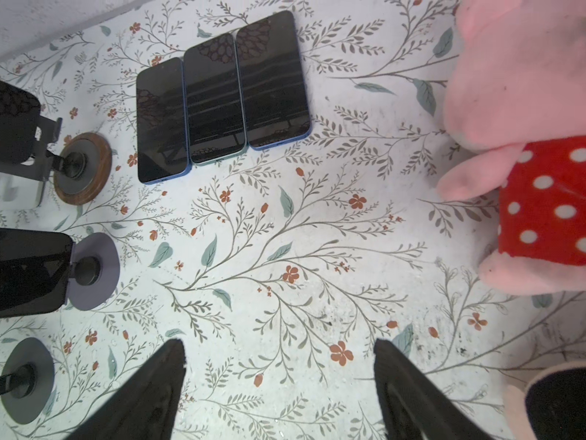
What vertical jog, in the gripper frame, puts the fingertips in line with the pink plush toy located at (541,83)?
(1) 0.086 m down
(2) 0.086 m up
(2)
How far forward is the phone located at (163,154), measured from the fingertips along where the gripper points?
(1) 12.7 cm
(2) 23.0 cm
(2)
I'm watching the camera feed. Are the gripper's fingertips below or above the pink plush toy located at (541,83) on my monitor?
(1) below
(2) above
(1)
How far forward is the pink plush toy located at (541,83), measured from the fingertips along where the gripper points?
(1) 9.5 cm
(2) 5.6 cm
(1)
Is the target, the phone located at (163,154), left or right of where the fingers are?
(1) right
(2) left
(2)
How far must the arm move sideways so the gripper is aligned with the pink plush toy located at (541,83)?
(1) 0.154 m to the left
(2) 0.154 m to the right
(2)
